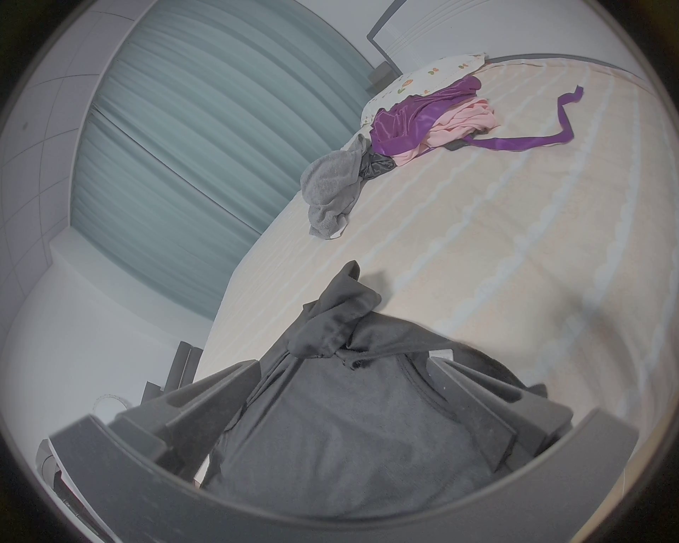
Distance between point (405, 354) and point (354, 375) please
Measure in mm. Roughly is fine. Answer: Roughly 62 mm.
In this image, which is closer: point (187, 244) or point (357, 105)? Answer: The closer one is point (357, 105).
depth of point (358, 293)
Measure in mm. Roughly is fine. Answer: Approximately 198 mm.
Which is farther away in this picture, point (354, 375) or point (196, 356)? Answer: Point (196, 356) is deeper.
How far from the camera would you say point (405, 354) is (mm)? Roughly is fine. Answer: I'd estimate 161 mm.
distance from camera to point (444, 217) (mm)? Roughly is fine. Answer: 210 mm, roughly.
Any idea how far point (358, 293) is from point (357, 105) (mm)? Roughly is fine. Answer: The distance is about 1606 mm.
